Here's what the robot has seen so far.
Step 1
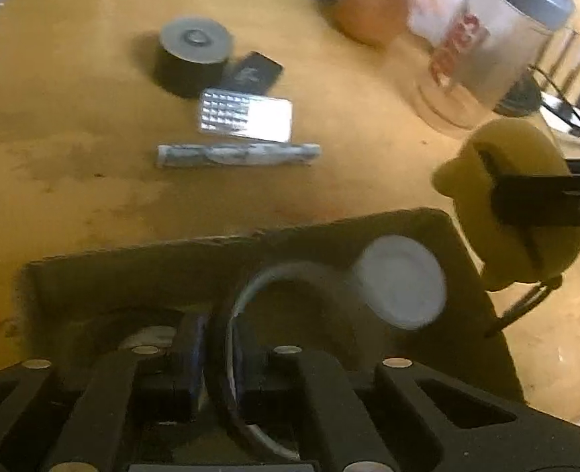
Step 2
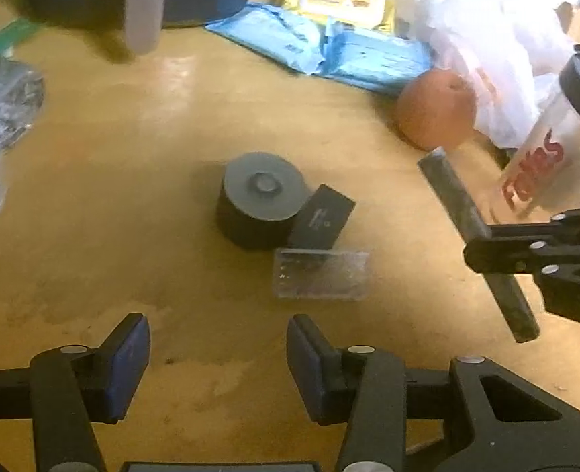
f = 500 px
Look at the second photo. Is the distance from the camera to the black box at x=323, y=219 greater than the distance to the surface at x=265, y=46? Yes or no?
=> No.
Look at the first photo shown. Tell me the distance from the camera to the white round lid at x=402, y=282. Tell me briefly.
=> Looks like 0.262 meters.
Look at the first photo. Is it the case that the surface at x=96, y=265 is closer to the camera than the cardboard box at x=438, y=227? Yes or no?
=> Yes.
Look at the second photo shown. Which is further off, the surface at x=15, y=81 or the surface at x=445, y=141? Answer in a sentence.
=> My answer is the surface at x=445, y=141.
